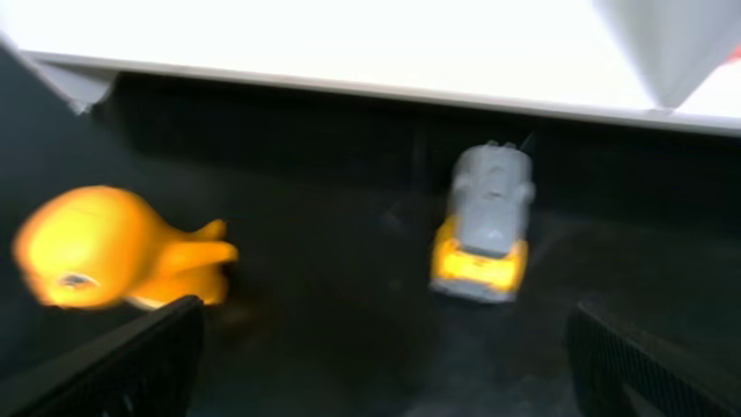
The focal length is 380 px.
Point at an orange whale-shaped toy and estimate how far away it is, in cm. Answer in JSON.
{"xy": [101, 254], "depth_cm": 20.0}
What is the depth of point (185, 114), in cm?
41.0
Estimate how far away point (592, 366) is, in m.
0.09
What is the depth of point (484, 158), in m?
0.27
